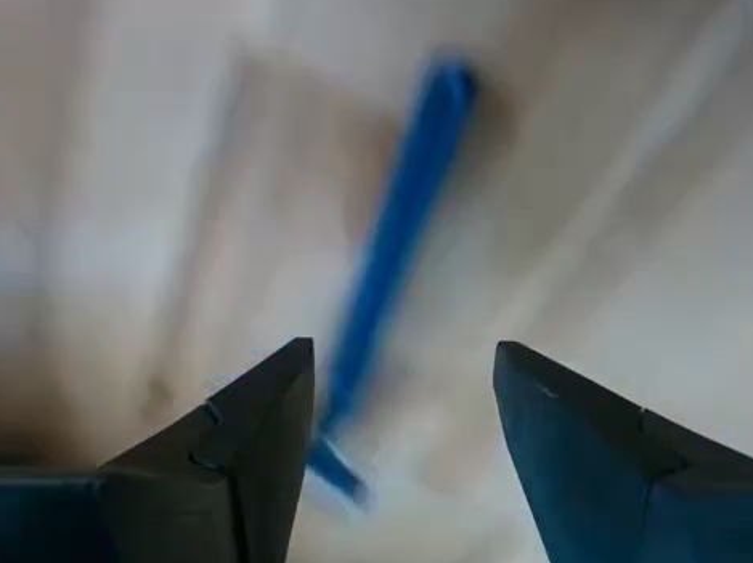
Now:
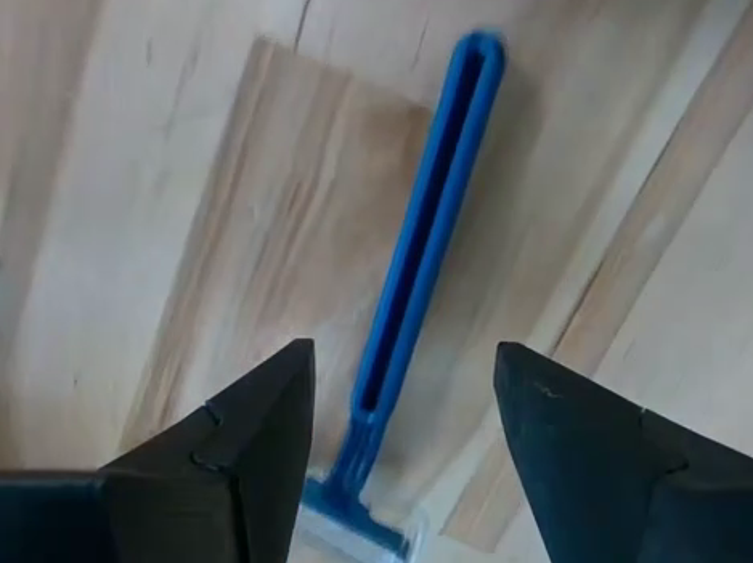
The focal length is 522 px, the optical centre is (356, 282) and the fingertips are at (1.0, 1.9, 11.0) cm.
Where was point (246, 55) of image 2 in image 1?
[233, 61]
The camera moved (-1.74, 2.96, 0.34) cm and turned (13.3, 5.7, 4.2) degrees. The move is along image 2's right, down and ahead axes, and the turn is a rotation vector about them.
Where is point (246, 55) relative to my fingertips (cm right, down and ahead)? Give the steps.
In image 1: (233, 61)
Lens distortion: small
Corrected for the turn = (233, 61) rotated by (-13.3, -5.7, -4.2) degrees = (175, 200)
Shift in y = 200 - 55 = 145 px
Pixels from centre = 200 - 282 = -82 px
Depth = (focal length * move down - pixels from centre * move ahead) / shift = (522 * 2.96 - (-82) * 0.34) / 145 = (1545.12 - (-27.88)) / 145 = 1573 / 145 = 10.8 cm
Right of the camera = (x - centre x) * depth / focal length = (246 - 356) * 10.8 / 522 = -2.3 cm
Down from the camera = (y - centre y) * depth / focal length = (55 - 282) * 10.8 / 522 = -4.7 cm
From the fingertips = (right, down, depth) - fingertips = (-2.3, -4.7, 10.8) - (1.0, 1.9, 11.0) = (-3.3, -6.6, -0.2) cm
If I closed now, would that point be between the fingertips? no
